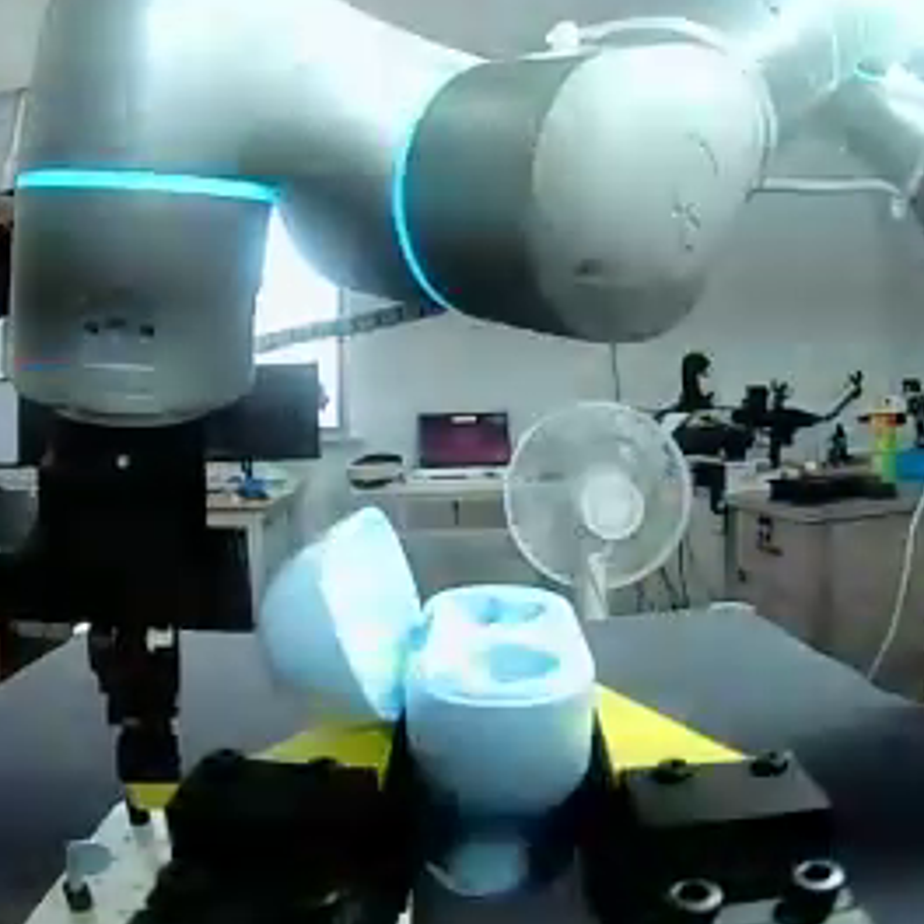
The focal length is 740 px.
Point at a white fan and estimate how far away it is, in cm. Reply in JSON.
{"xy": [596, 495], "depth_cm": 114.3}
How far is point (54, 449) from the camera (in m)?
0.227
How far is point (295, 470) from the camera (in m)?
2.448
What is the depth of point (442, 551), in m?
2.249
